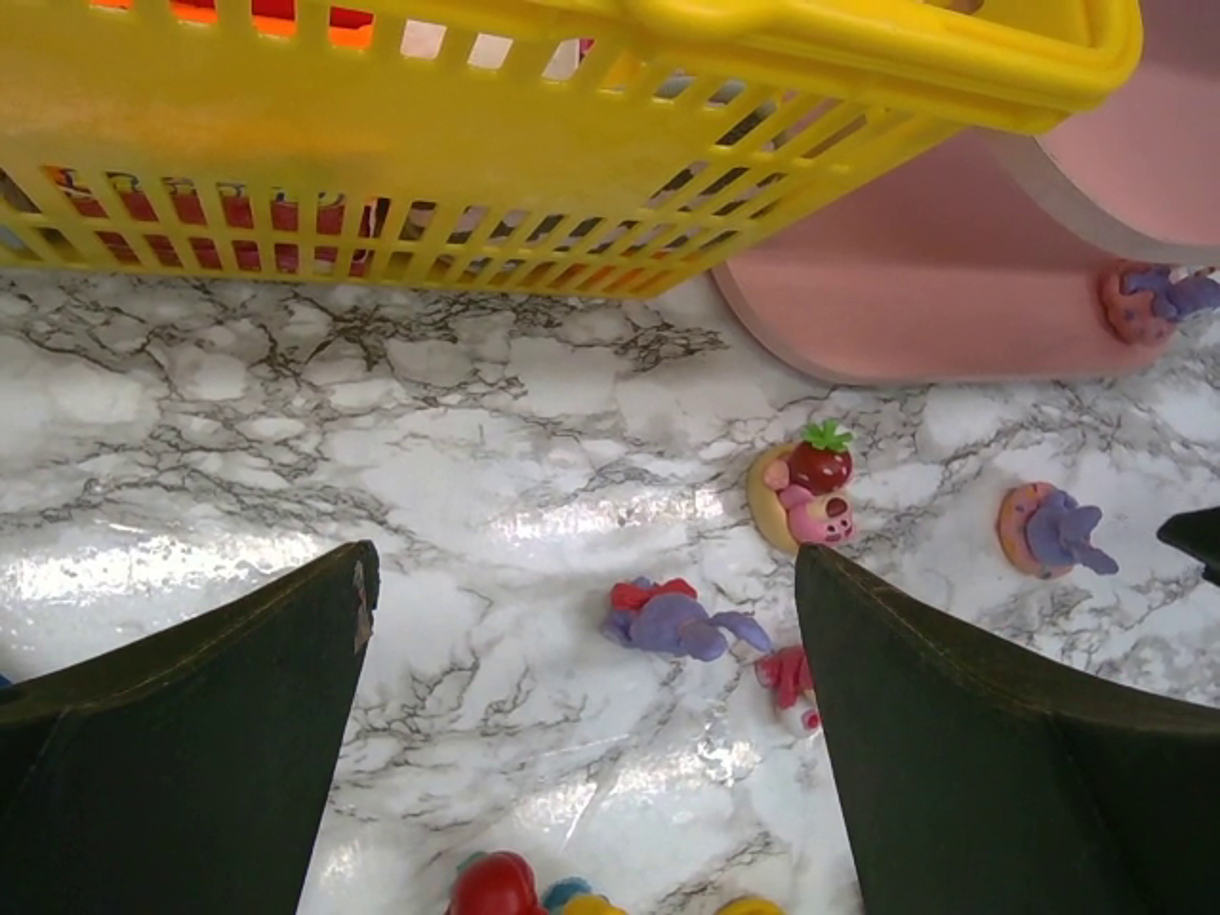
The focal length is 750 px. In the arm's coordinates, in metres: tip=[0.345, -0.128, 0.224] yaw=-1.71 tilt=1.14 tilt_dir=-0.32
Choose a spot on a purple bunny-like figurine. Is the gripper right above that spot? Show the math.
Purple bunny-like figurine: pixel (654, 618)
Going straight down, the gripper lands at: (428, 606)
Gap right in the picture ≈ 0.092 m
Gap up in the picture ≈ -0.005 m
Picture right, in the arm's axes = (cos(yaw), sin(yaw)) = (cos(-1.71), sin(-1.71)) = (-0.139, -0.990)
Picture up, in the arm's axes = (-sin(yaw), cos(yaw)) = (0.990, -0.139)
Move = gap right × picture right + gap up × picture up = 0.092 × (-0.139, -0.990) + (-0.005) × (0.990, -0.139) = (-0.018, -0.090) m
Target = tip + move = (0.345, -0.128) + (-0.018, -0.090) = (0.327, -0.218) m
Length of the move = √((-0.018)² + (-0.090)²) = 0.092 m
Lined up (within 0.02 m)? 0.092 ≥ 0.02, so no
